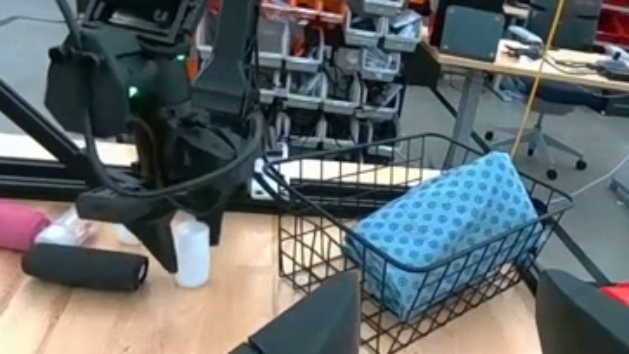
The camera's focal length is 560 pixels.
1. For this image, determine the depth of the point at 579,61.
2.489 m
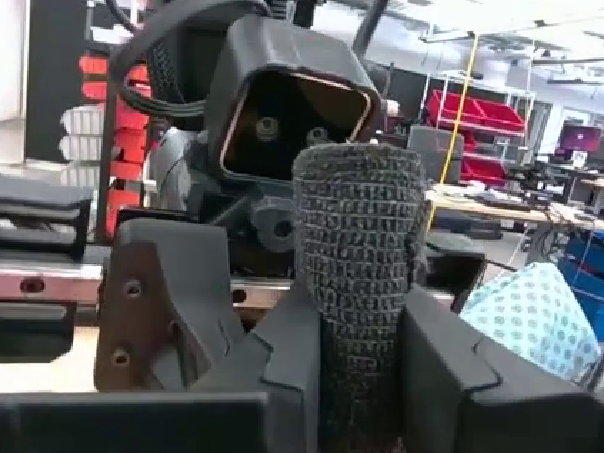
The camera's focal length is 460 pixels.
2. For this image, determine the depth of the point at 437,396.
0.068 m
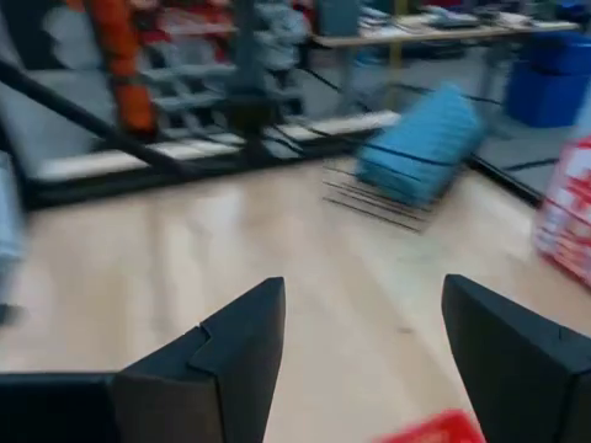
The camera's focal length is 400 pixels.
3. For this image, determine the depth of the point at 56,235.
0.594 m
